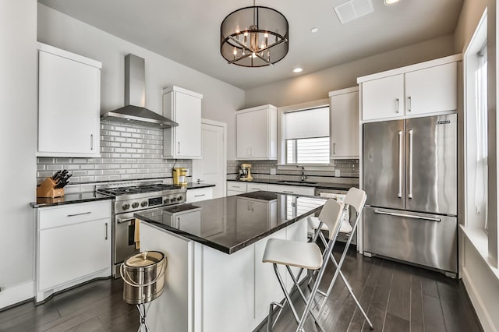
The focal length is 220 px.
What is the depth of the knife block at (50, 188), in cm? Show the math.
Opposite edges: (36, 189), (64, 189)
Actual size ≈ 28.0 cm
Size in the image = 64 - 36 = 28 px
Distance = focal length · actual size / size in the image = 220 · 28.0 / 28 = 220.0 cm
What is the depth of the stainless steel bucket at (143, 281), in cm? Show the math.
Opposite edges: (143, 251), (143, 303)
Actual size ≈ 29.8 cm
Size in the image = 303 - 251 = 52 px
Distance = focal length · actual size / size in the image = 220 · 29.8 / 52 = 126.1 cm
